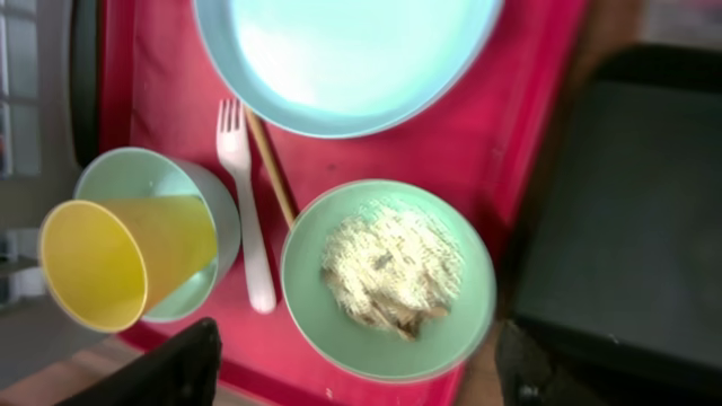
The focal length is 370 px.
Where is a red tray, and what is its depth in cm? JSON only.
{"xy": [459, 151], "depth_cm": 22.5}
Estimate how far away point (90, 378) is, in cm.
34.8
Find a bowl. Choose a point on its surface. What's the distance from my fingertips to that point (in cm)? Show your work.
Where the fingertips would meet: pixel (356, 336), depth ≈ 9.5 cm
Bowl: pixel (367, 351), depth ≈ 22.8 cm
Forward = object depth - fingertip depth = 22.8 - 9.5 = 13.3 cm
Right of the fingertips ≈ 0.6 cm
Down from the fingertips ≈ 5.8 cm
Distance = √(forward² + right² + down²) = √(13.3² + 0.6² + 5.8²) = 14.5 cm
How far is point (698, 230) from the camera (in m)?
0.20
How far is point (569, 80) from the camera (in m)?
0.20
